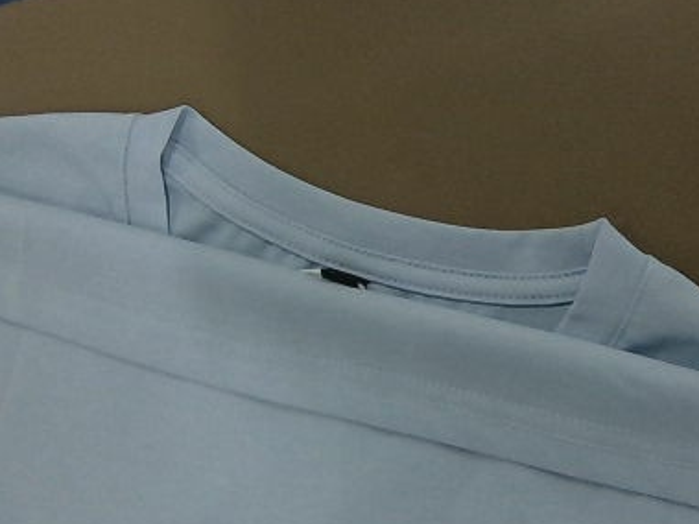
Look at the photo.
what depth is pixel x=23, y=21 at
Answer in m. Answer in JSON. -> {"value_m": 0.351}
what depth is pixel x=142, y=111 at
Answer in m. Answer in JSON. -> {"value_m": 0.332}
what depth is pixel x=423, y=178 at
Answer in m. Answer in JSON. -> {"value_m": 0.295}
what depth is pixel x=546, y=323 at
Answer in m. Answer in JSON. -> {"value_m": 0.281}
